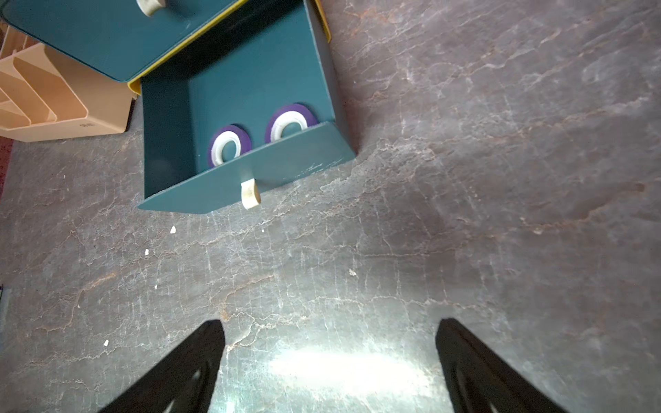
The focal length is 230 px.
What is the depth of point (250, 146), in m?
0.244
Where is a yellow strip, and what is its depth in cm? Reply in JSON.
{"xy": [134, 83], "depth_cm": 22.2}
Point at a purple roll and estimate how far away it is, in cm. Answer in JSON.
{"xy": [292, 114], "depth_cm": 22.3}
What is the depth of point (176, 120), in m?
0.256
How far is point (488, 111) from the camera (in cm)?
17.2
